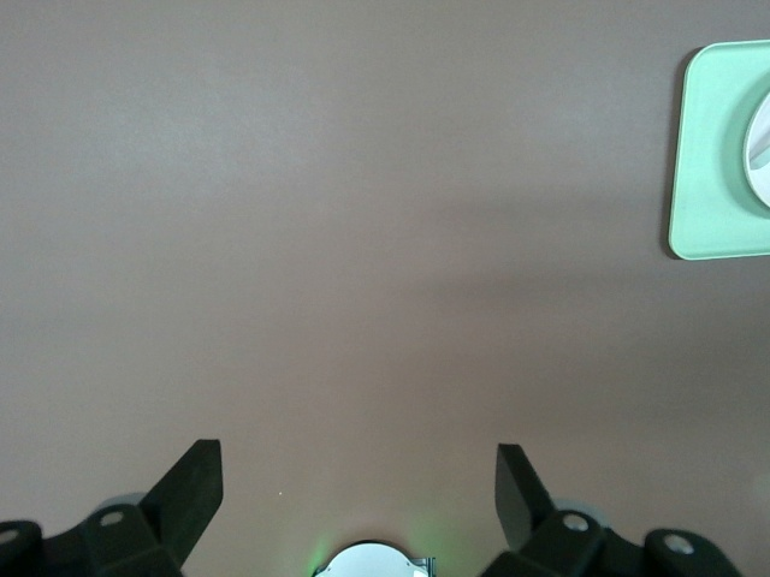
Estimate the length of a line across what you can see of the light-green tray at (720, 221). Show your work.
True span ≈ 26.7 cm
Edge pixels: (719, 43), (719, 256)
Apparent span = 256 - 43 = 213 px
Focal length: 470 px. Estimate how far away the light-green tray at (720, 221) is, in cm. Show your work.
Depth = focal length * true span / apparent span = 470 * 26.7 / 213 = 58.9 cm
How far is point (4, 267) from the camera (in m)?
0.596
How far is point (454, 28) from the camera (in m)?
0.550
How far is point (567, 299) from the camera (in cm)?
64.1
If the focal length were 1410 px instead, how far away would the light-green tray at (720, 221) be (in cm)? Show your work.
Depth = focal length * true span / apparent span = 1410 * 26.7 / 213 = 176.7 cm
